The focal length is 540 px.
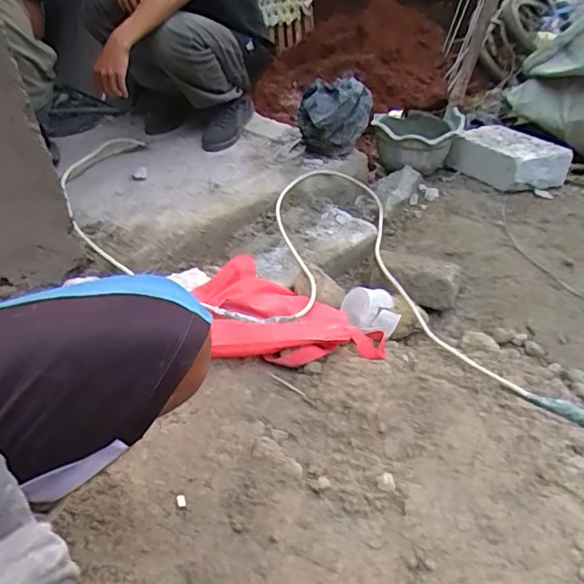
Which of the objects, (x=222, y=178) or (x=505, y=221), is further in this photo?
(x=222, y=178)

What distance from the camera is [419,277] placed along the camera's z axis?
111.2 cm

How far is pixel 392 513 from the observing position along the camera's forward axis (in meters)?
0.71

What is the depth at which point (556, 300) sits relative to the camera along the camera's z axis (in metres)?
1.11

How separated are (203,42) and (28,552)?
1356 millimetres

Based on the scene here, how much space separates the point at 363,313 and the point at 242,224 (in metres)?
0.39

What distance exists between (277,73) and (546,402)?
1.95 meters

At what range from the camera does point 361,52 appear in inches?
85.46

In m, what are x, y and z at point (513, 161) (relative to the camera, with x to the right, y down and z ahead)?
(0.569, -0.337, 1.382)

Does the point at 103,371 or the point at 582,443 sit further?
the point at 582,443

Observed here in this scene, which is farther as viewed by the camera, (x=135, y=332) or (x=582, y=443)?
(x=582, y=443)

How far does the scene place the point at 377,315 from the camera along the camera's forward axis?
1.05 meters

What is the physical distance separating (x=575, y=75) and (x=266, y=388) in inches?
48.52

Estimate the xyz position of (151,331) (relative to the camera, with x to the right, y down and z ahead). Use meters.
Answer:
(-0.119, 0.033, 0.457)

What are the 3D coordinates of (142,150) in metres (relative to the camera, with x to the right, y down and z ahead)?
(-0.456, -0.432, 1.639)

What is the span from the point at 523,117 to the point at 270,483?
4.697 ft

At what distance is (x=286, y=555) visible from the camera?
0.66 metres

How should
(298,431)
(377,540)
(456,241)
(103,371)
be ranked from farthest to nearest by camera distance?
(456,241), (298,431), (377,540), (103,371)

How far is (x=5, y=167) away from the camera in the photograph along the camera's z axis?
33.69 inches

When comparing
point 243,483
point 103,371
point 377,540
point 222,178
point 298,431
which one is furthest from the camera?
point 222,178

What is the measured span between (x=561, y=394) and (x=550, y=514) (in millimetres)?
260

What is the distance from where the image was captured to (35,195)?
915mm

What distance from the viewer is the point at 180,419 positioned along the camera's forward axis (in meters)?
0.86
